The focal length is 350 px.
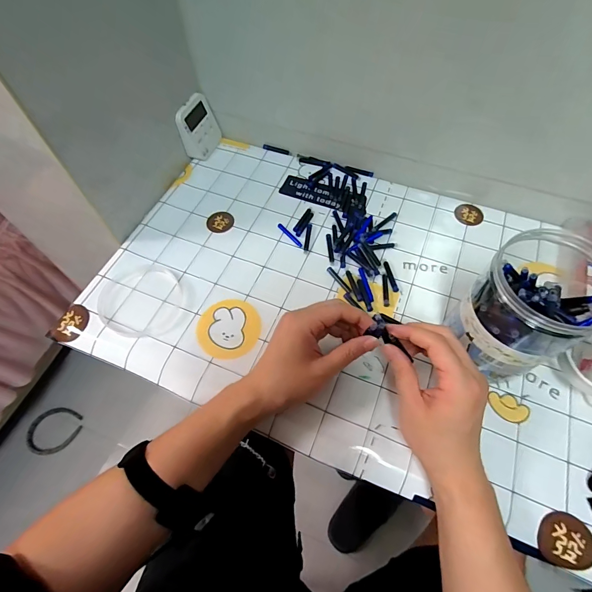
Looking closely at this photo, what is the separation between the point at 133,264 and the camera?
1.584 feet

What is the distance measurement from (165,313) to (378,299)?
0.892 ft

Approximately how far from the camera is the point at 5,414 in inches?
36.52

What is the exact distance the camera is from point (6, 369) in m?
0.917

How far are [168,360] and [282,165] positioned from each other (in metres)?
0.361

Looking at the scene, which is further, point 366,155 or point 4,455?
point 4,455

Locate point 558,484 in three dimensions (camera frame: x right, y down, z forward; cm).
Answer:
(25.8, 18.5, 34.6)

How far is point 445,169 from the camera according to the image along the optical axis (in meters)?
0.545

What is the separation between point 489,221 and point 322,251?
0.828 feet

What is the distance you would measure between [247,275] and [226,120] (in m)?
0.303

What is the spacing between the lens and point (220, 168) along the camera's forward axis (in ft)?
1.929

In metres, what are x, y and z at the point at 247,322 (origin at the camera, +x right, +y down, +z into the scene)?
(-0.060, 0.033, 0.438)

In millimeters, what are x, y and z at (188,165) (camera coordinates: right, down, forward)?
(-182, -221, 593)

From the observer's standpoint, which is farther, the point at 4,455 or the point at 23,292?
the point at 4,455

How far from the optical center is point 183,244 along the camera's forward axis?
0.505m

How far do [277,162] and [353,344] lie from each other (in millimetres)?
373

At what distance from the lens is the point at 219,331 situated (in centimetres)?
43.1

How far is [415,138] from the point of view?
0.544 meters

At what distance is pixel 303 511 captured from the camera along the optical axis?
93.1cm

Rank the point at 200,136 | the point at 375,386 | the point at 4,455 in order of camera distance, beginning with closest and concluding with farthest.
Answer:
the point at 375,386
the point at 200,136
the point at 4,455

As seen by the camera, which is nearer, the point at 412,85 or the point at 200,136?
the point at 412,85

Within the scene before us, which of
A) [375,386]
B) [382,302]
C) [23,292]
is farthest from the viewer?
[23,292]

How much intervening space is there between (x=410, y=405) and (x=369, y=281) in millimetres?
184
